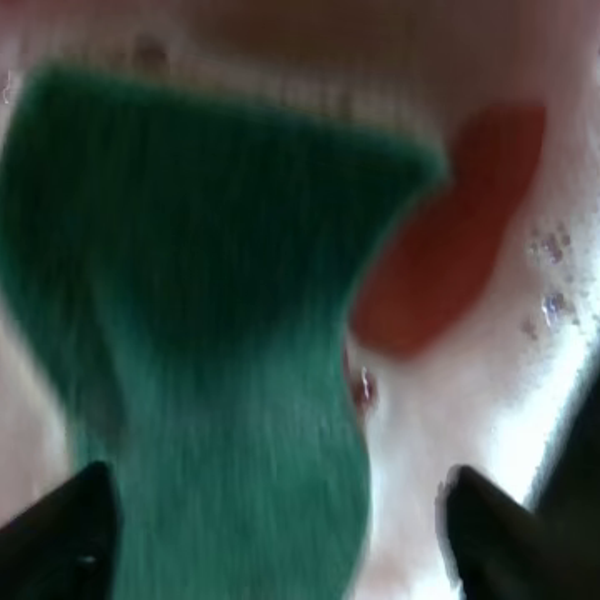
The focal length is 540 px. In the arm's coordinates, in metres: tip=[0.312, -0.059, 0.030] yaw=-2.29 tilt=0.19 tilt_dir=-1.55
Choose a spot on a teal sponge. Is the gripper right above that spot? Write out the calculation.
Teal sponge: at (194, 210)
Spot straight below the gripper: (266, 444)
Error right in the image ≈ -0.012 m
Error up in the image ≈ 0.048 m
Image right, in the arm's axes = (cos(yaw), sin(yaw)) = (cos(-2.29), sin(-2.29)) = (-0.659, -0.752)
Image up, in the arm's axes = (-sin(yaw), cos(yaw)) = (0.752, -0.659)
Move = error right * image right + error up * image up = -0.012 * (-0.659, -0.752) + 0.048 * (0.752, -0.659) = (0.044, -0.023) m
New position = tip + move = (0.312, -0.059) + (0.044, -0.023) = (0.356, -0.082) m
Length of the move = sqrt(0.044^2 + (-0.023)^2) = 0.050 m
Lined up (within 0.02 m)? 0.050 >= 0.02, so no
